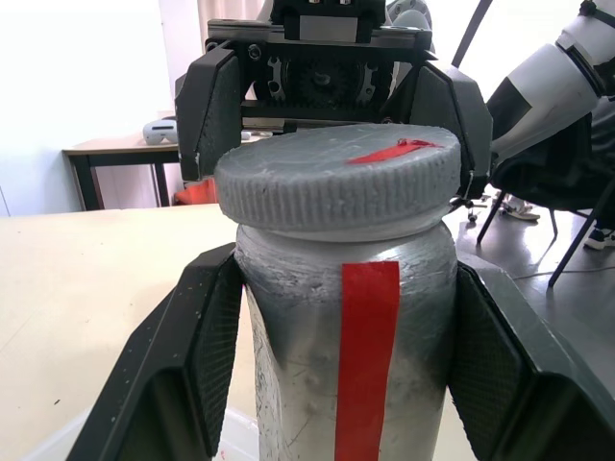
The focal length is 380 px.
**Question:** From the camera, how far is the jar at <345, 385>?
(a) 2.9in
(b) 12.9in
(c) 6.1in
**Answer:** (a) 2.9in

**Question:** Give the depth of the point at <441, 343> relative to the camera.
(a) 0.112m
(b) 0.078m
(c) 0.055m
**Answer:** (b) 0.078m

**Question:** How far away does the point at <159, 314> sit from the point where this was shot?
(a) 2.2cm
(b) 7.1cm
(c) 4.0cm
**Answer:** (b) 7.1cm

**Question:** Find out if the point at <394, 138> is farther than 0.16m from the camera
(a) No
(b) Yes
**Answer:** (a) No

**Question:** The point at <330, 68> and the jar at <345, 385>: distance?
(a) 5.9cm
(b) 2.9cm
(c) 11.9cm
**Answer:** (c) 11.9cm

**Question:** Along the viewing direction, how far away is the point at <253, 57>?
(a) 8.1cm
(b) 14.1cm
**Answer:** (b) 14.1cm

